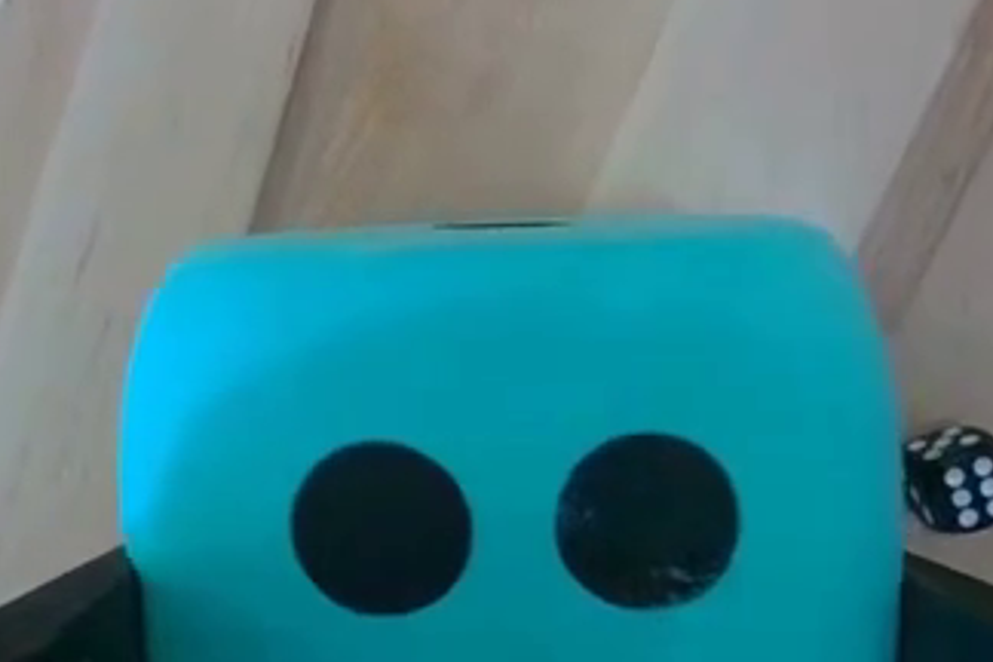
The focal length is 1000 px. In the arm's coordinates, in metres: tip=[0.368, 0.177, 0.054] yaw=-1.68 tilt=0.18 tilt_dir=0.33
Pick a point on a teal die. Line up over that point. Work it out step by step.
Teal die: pixel (510, 583)
Spot straight below the gripper: (511, 581)
Error right in the picture ~ -0.001 m
Error up in the picture ~ 0.006 m
Picture right, in the arm's axes = (cos(yaw), sin(yaw)) = (cos(-1.68), sin(-1.68)) = (-0.109, -0.994)
Picture up, in the arm's axes = (-sin(yaw), cos(yaw)) = (0.994, -0.109)
Move = error right * picture right + error up * picture up = -0.001 * (-0.109, -0.994) + 0.006 * (0.994, -0.109) = (0.006, 0.000) m
Target = tip + move = (0.368, 0.177) + (0.006, 0.000) = (0.374, 0.177) m
Distance to move = sqrt(0.006**2 + 0.000**2) = 0.006 m
Lined up to begin with (within 0.02 m)? 0.006 < 0.02, so yes
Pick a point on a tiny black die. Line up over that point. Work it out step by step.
Tiny black die: pixel (960, 479)
Spot straight below the gripper: (511, 581)
Error right in the picture ~ 0.072 m
Error up in the picture ~ -0.001 m
Picture right, in the arm's axes = (cos(yaw), sin(yaw)) = (cos(-1.68), sin(-1.68)) = (-0.109, -0.994)
Picture up, in the arm's axes = (-sin(yaw), cos(yaw)) = (0.994, -0.109)
Move = error right * picture right + error up * picture up = 0.072 * (-0.109, -0.994) + (-0.001) * (0.994, -0.109) = (-0.009, -0.071) m
Target = tip + move = (0.368, 0.177) + (-0.009, -0.071) = (0.359, 0.106) m
Distance to move = sqrt((-0.009)**2 + (-0.071)**2) = 0.072 m
Lined up to begin with (within 0.02 m)? 0.072 >= 0.02, so no
